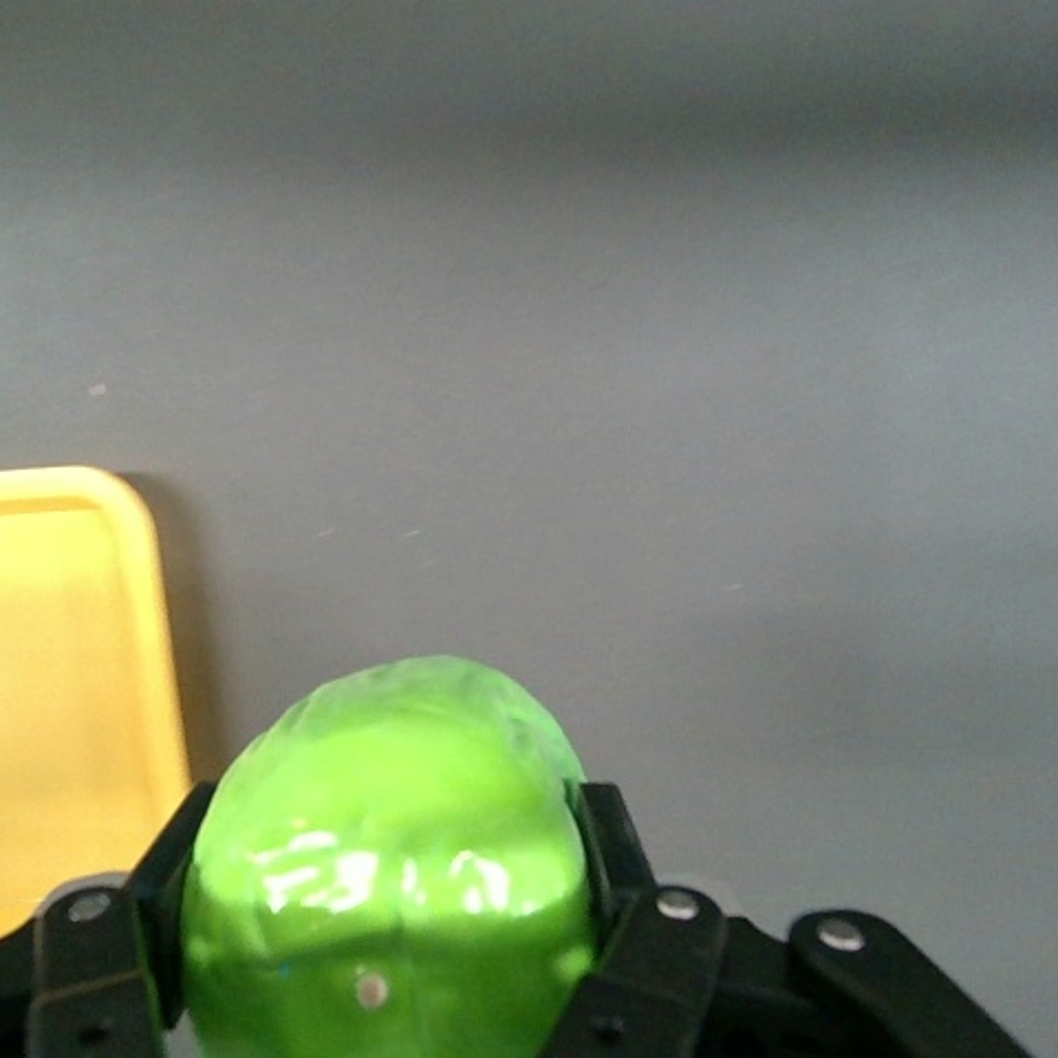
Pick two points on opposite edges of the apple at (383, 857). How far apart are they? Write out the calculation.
Real size ~ 5.7 cm
Edge pixels: (192, 857), (585, 857)
Size in the image = 585 - 192 = 393 px
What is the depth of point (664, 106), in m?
0.397
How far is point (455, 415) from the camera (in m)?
0.421
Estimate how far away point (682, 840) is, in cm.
45.6
